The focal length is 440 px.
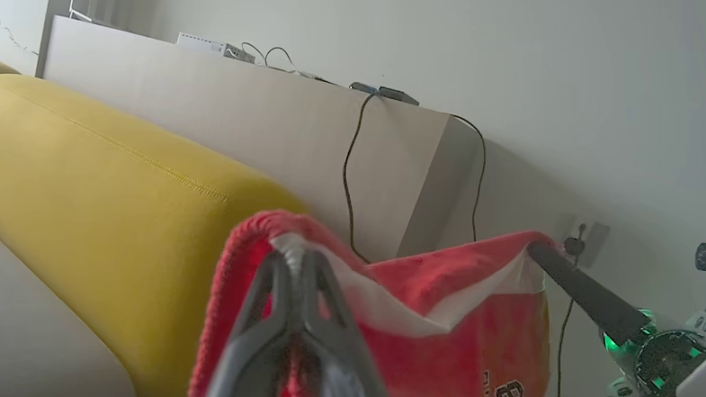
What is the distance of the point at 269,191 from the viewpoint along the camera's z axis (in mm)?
774

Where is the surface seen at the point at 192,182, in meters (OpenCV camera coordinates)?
(-0.285, -0.029, 0.752)

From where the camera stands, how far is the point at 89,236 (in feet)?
2.744

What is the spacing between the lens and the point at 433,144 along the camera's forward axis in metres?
0.884

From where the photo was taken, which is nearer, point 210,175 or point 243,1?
point 210,175

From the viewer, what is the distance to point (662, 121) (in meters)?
0.956

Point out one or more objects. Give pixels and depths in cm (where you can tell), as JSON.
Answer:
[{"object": "garment", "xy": [462, 368]}, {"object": "yellow backrest", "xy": [94, 197], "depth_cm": 84.4}]

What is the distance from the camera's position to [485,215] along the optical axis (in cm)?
109.5

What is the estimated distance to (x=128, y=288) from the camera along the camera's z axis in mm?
761

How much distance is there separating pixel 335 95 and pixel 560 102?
49.9cm

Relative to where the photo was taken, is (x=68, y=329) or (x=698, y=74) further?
(x=698, y=74)

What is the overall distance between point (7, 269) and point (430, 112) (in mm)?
875

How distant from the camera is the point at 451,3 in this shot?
1.162 meters

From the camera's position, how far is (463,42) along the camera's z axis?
1145mm

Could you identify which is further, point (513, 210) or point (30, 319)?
point (513, 210)

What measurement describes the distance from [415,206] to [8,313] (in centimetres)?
74.3

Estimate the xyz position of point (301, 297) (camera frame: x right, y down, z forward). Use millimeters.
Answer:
(-10, 19, 86)

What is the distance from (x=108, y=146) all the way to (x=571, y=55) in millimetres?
1031
